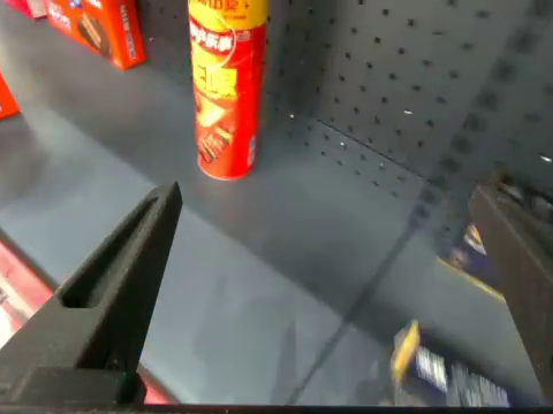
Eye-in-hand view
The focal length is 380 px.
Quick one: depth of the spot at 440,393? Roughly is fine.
195mm
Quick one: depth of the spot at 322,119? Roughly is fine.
415mm
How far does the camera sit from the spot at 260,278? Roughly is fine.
342mm
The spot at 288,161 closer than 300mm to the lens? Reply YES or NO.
NO
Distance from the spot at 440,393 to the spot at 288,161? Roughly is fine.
296mm
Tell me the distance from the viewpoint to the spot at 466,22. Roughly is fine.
273mm
